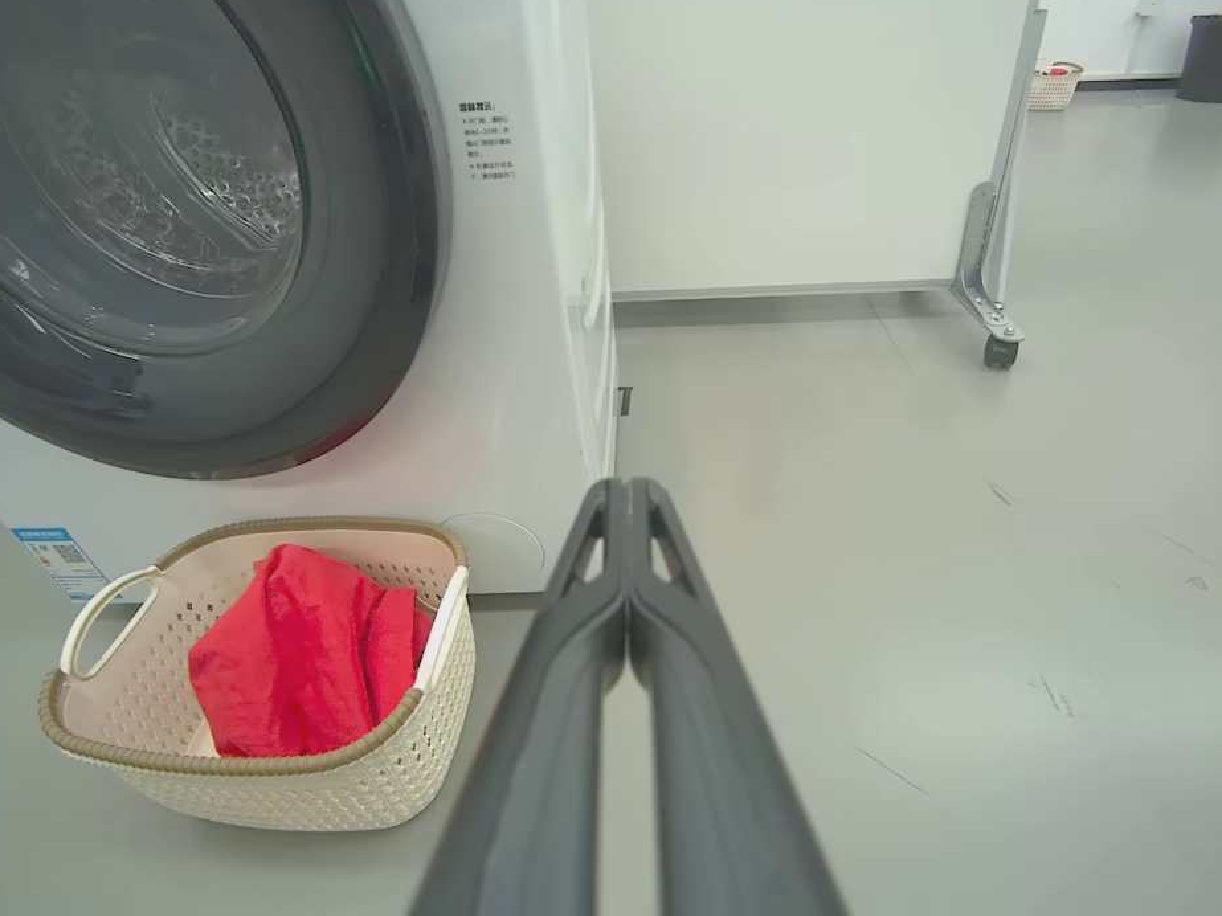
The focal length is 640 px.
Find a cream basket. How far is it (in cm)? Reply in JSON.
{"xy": [282, 785], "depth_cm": 45.3}
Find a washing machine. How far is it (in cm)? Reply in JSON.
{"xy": [534, 294], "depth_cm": 47.3}
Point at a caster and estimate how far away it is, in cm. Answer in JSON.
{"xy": [996, 348], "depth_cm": 98.1}
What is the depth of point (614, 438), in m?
0.923
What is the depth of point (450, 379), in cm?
51.8
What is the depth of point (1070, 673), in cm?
58.1
